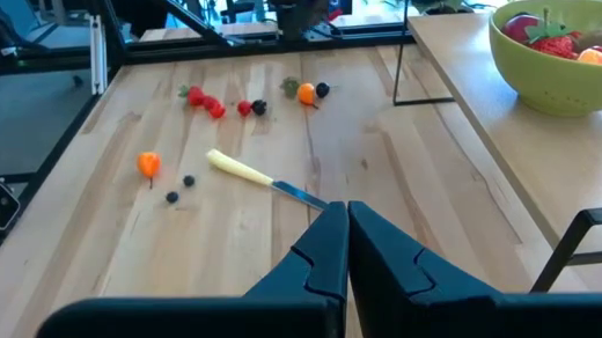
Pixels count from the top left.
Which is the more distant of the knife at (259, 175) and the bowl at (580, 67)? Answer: The knife.
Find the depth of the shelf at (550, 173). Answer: 0.276 m.
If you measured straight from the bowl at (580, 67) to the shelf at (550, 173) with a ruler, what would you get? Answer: 0.079 m.
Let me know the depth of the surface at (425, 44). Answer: 0.452 m.
